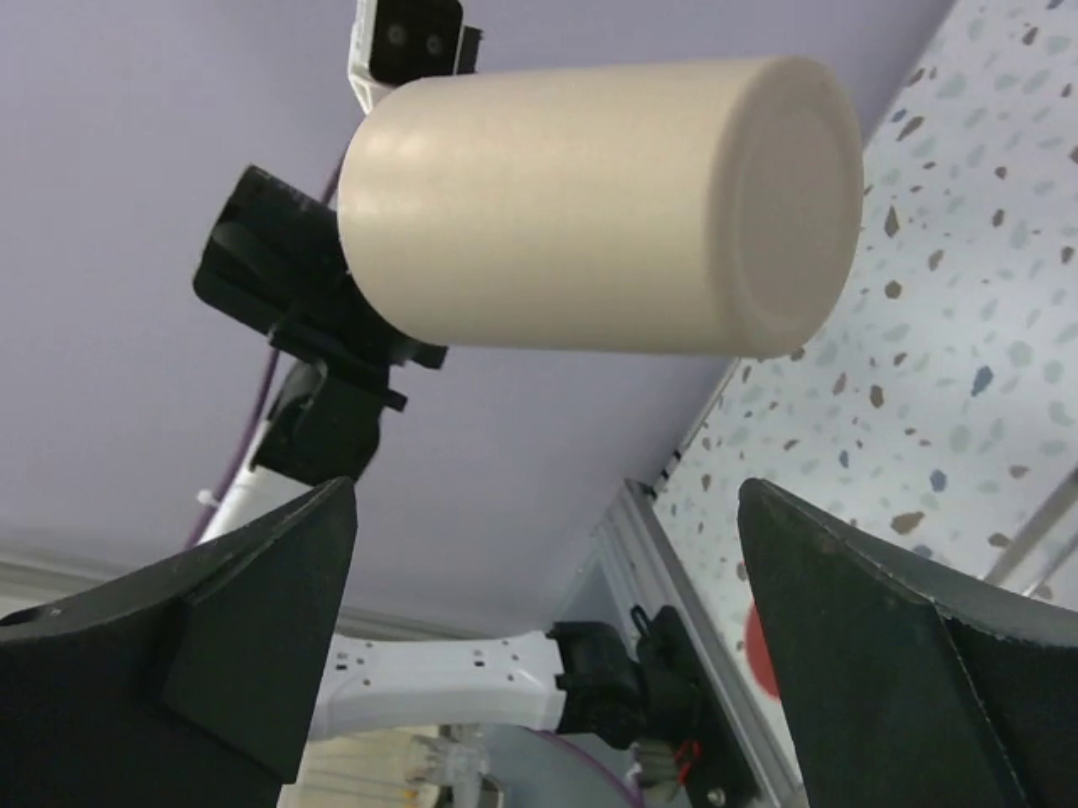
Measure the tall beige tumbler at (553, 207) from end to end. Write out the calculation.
Real size ~ 13.9 cm
Endpoints: (339, 207), (859, 207)
Apparent size = 859 - 339 = 520 px
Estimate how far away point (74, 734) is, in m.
0.063
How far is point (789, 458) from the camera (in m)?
0.593
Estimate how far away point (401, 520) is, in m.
0.798
